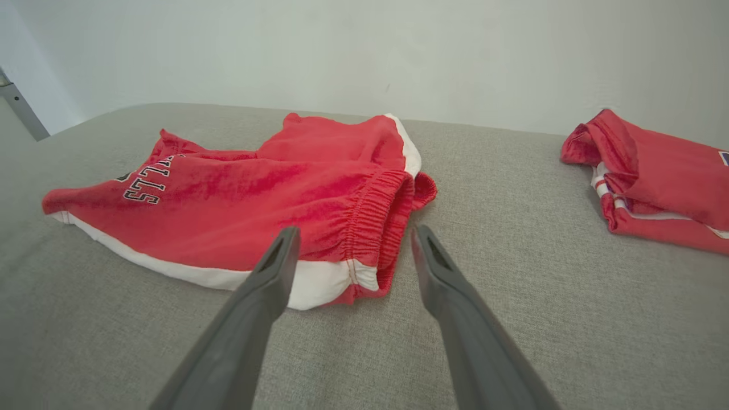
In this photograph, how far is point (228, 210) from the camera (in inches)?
8.83

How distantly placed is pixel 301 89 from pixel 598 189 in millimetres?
611

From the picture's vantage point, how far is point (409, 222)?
0.23 metres

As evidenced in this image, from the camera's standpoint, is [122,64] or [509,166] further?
[122,64]

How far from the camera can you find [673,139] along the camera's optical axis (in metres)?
0.28

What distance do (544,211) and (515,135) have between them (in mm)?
179

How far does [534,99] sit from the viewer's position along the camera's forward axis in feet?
1.70

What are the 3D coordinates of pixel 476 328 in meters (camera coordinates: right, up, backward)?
(0.027, -0.025, -0.069)

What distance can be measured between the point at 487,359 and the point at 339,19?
650 mm

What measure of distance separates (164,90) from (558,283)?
1.00 meters

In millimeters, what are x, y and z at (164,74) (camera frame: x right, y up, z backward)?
(-545, 411, -737)

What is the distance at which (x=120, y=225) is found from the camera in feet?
0.74

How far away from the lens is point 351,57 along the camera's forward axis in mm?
574

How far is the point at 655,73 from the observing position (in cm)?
43.6

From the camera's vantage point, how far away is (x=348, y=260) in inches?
5.93

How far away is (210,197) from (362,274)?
0.16 metres

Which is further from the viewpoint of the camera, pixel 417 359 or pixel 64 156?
pixel 64 156

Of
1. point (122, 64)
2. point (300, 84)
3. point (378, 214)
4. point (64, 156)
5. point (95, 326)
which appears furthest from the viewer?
point (122, 64)

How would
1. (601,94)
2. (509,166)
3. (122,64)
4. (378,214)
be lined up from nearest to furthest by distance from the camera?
1. (378,214)
2. (509,166)
3. (601,94)
4. (122,64)

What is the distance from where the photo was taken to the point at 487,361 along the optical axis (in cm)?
6.2

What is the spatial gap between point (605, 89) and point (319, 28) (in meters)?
0.55

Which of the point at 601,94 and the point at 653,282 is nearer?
the point at 653,282

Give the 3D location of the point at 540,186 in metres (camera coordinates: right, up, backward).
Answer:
(0.168, 0.038, -0.266)
